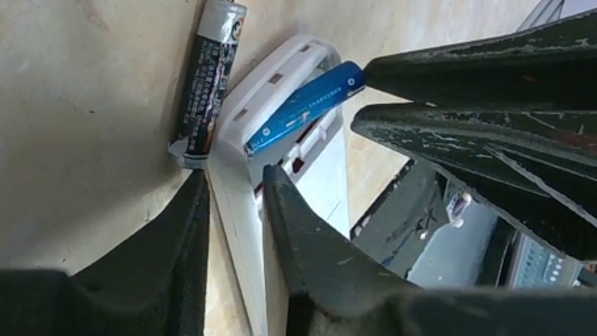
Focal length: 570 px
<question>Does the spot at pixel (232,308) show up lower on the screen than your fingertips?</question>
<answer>Yes.</answer>
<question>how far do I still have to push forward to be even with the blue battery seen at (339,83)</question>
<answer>About 3.2 cm.</answer>
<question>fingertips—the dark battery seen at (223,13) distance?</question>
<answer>Estimated at 4.4 cm.</answer>
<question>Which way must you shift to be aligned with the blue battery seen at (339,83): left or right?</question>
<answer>Right for the blue battery seen at (339,83).</answer>
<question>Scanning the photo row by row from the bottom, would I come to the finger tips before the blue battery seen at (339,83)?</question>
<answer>Yes.</answer>
